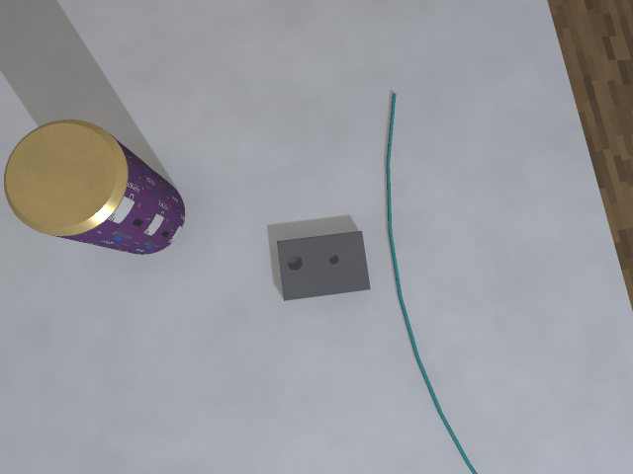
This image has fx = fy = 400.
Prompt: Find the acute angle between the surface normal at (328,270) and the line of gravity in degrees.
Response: 1°

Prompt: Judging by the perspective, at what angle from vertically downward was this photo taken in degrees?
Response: 8°

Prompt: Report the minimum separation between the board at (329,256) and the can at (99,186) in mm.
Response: 79 mm

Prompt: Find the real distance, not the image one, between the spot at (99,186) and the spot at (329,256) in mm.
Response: 176 mm

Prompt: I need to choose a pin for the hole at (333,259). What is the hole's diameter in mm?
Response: 8 mm

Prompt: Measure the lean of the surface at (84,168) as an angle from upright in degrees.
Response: 90°

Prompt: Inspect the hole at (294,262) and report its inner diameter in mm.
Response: 12 mm

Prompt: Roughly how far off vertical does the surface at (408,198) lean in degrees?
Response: 90°

